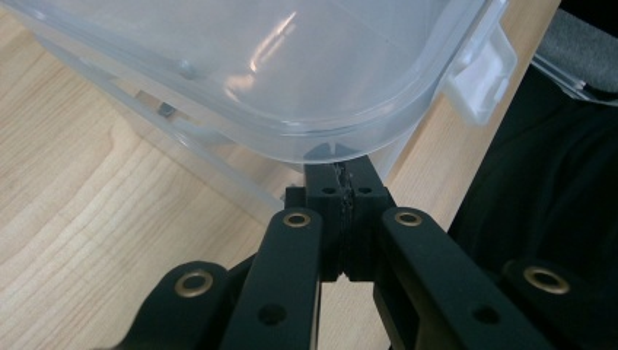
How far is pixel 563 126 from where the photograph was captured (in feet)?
1.100

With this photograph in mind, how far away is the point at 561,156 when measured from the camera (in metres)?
0.294

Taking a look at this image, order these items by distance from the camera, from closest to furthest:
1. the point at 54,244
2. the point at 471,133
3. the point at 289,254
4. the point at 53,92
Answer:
the point at 289,254, the point at 54,244, the point at 53,92, the point at 471,133

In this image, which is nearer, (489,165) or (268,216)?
(268,216)

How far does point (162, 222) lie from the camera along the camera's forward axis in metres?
0.222

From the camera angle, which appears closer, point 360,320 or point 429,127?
point 360,320

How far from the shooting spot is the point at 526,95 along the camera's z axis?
0.379 meters

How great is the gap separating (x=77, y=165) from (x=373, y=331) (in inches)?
9.52

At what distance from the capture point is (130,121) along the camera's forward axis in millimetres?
234

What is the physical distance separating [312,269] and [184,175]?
19.6cm

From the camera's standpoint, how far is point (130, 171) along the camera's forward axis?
0.229 meters

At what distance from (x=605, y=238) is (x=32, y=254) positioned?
16.18 inches

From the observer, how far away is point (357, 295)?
8.96 inches

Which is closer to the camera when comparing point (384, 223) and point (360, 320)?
point (384, 223)

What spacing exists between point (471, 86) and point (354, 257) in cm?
17.5

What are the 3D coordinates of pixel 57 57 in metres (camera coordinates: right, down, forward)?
(-0.199, -0.093, 0.248)

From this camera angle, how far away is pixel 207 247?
8.70 inches

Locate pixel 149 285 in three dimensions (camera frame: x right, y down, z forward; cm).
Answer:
(-10.6, 7.3, 20.9)

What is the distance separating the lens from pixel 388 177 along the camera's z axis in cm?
25.6

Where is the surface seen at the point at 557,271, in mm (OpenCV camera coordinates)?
(48, 19, 61)

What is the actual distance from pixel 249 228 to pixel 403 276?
0.175 m

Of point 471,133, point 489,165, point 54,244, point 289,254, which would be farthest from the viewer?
point 489,165
